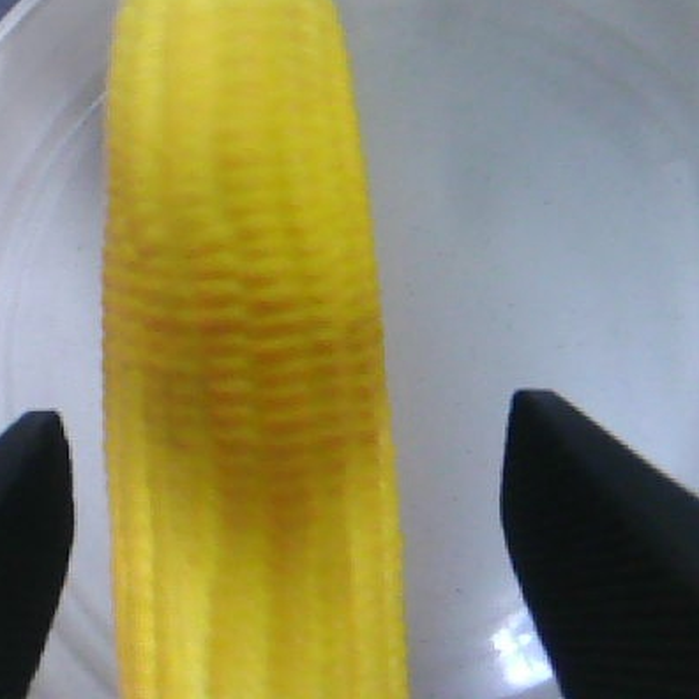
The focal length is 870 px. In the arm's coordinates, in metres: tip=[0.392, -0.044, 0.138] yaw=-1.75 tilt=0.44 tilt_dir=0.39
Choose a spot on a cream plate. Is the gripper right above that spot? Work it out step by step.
Cream plate: pixel (586, 170)
Going straight down, the gripper lands at: (287, 458)
Offset right in the picture ≈ 0.045 m
Offset up in the picture ≈ 0.045 m
Picture right, in the arm's axes = (cos(yaw), sin(yaw)) = (cos(-1.75), sin(-1.75)) = (-0.178, -0.984)
Picture up, in the arm's axes = (-sin(yaw), cos(yaw)) = (0.984, -0.178)
Move = offset right × picture right + offset up × picture up = 0.045 × (-0.178, -0.984) + 0.045 × (0.984, -0.178) = (0.036, -0.052) m
Goal = tip + move = (0.392, -0.044) + (0.036, -0.052) = (0.428, -0.096) m
Distance to move = √(0.036² + (-0.052)²) = 0.063 m
Lined up (within 0.02 m)? 0.063 ≥ 0.02, so no
